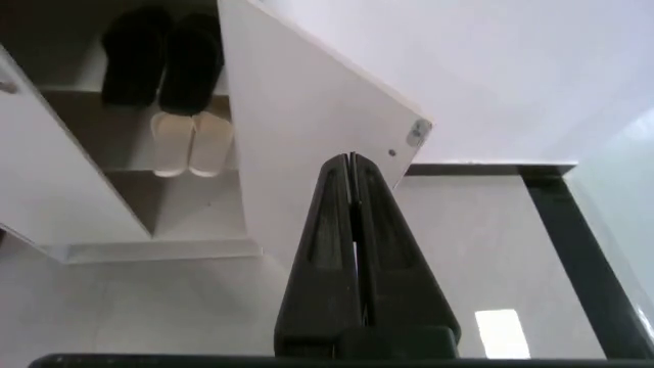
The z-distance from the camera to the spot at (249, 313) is 38.2 in.
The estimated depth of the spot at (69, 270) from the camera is 38.0 in.
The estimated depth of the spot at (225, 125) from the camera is 32.0 in.
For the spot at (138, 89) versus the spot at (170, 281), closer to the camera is the spot at (138, 89).
